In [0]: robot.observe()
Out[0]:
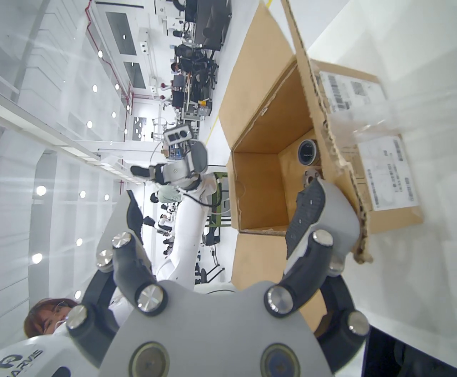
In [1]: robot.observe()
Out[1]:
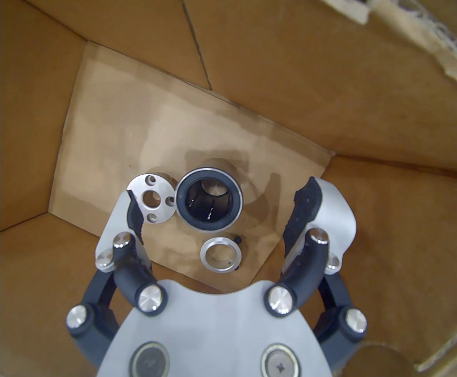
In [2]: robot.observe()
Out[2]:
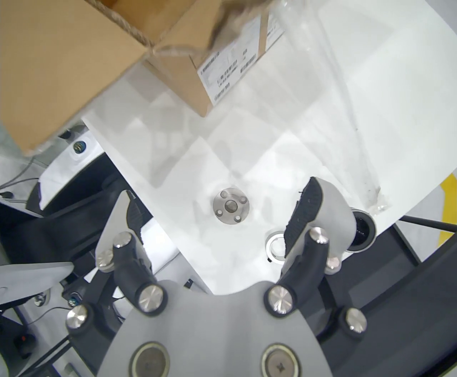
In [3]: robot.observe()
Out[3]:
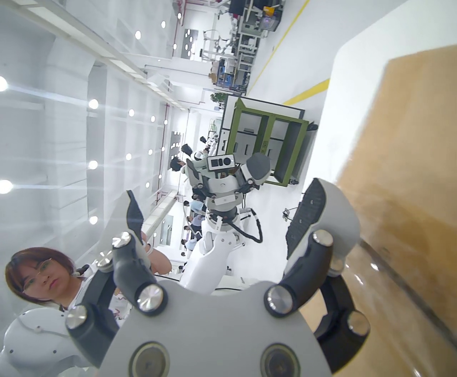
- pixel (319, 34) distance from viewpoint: 159 centimeters.
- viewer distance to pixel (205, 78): 489 centimeters.
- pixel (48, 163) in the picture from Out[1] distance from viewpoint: 19 centimeters.
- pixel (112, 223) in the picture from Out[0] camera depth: 9 centimeters.
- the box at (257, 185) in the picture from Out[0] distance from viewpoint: 49 centimeters.
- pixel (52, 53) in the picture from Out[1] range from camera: 14 centimeters.
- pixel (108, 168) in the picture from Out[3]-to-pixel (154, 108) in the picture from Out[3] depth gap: 128 centimeters.
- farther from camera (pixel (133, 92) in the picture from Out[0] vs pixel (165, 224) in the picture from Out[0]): Pixel (133, 92) in the picture from Out[0].
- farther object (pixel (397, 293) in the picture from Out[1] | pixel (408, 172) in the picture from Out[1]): Pixel (408, 172) in the picture from Out[1].
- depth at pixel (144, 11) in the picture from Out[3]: 397 centimeters.
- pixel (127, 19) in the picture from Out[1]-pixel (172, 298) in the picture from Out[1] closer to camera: Pixel (172, 298) in the picture from Out[1].
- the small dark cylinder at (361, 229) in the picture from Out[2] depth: 20 centimeters.
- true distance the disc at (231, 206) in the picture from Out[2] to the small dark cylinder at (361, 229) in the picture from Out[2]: 18 centimeters.
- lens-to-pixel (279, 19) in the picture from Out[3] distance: 277 centimeters.
